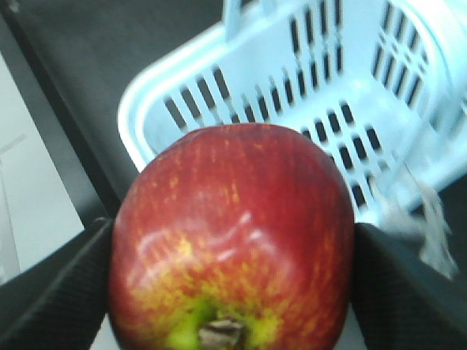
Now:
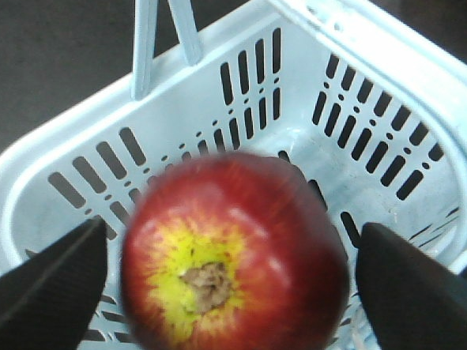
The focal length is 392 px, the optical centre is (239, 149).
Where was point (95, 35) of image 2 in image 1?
[185, 13]
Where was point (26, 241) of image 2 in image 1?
[151, 141]
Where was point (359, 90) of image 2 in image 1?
[411, 41]
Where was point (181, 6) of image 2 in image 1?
out of view
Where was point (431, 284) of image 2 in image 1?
on the gripper
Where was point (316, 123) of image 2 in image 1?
[374, 77]
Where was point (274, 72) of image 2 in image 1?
[337, 29]
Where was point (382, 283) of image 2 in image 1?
on the gripper
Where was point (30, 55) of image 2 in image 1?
[135, 32]
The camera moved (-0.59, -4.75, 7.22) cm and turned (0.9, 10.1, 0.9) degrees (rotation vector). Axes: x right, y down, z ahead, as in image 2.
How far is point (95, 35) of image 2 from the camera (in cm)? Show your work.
In image 1: (185, 13)
Lens distortion: small
With the camera's turn undone = (185, 13) rotated by (-0.9, -10.1, -0.9) degrees = (110, 16)
Shift in y = 16 - 35 = -19 px
Pixels from centre = 16 - 149 = -133 px
Depth = (focal length * move down - pixels from centre * move ahead) / shift = (392 * (-4.75) - (-133) * 7.22) / (-19) = (-1862 - (-960.26)) / (-19) = -901.74 / (-19) = 47.5 cm
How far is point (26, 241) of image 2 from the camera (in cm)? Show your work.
In image 1: (151, 141)
Lens distortion: small
With the camera's turn undone = (151, 141) rotated by (-0.9, -10.1, -0.9) degrees = (75, 149)
Shift in y = 149 - 241 = -92 px
Pixels from centre = 149 - 149 = 0 px
Depth = (focal length * move down - pixels from centre * move ahead) / shift = (392 * (-4.75) - 0 * 7.22) / (-92) = (-1862 - 0) / (-92) = -1862 / (-92) = 20.2 cm
